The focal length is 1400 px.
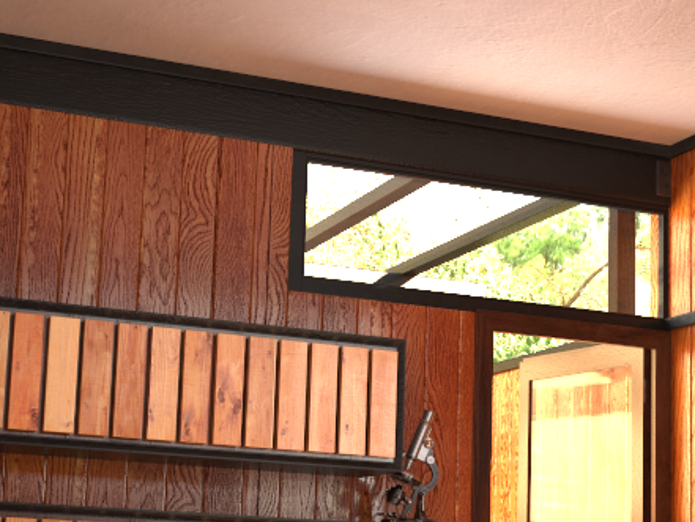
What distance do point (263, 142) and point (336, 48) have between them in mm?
406

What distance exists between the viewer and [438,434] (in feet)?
14.5

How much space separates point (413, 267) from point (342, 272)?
0.25m

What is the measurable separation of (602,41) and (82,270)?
163cm

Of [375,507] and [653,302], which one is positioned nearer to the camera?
[375,507]

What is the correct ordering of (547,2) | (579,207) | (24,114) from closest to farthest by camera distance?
(547,2), (24,114), (579,207)

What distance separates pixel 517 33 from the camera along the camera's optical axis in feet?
13.3

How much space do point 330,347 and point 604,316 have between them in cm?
120

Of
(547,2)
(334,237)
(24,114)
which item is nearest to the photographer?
(547,2)

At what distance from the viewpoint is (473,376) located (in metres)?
4.52

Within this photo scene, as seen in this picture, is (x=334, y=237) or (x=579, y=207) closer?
(x=334, y=237)

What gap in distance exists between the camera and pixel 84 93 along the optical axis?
4.19m

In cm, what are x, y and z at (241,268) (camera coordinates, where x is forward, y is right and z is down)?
(428, -32, 2)

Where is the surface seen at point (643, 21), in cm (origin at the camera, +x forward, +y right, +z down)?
(394, 80, -65)

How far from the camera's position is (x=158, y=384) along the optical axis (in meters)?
3.77

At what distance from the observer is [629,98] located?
4.53m

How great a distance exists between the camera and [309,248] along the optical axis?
4408 millimetres

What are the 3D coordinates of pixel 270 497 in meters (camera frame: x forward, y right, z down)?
(4.17, -0.23, 0.71)

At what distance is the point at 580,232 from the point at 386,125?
0.79m

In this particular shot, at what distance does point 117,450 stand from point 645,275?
207cm

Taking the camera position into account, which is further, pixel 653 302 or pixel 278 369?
pixel 653 302

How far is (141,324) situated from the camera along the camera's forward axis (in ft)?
12.5

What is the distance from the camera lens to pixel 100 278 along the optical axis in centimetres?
410
